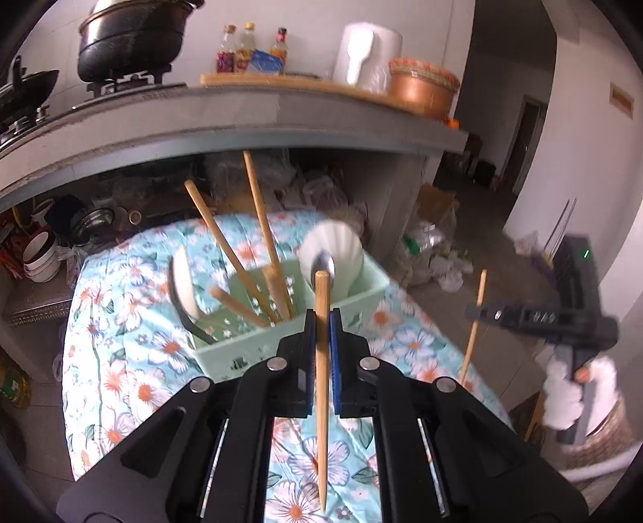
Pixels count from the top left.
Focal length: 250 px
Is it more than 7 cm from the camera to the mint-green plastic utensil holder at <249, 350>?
Yes.
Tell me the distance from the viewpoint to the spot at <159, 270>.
Approximately 32.5 cm.
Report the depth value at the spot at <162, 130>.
26.9 cm, roughly.
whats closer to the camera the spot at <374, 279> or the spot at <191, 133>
Should be the spot at <374, 279>.
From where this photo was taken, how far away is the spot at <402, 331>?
Its depth is about 34.0 cm.
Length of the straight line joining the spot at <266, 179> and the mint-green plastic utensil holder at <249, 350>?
I get 45.3 cm.
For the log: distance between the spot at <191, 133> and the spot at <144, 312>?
26.7 cm
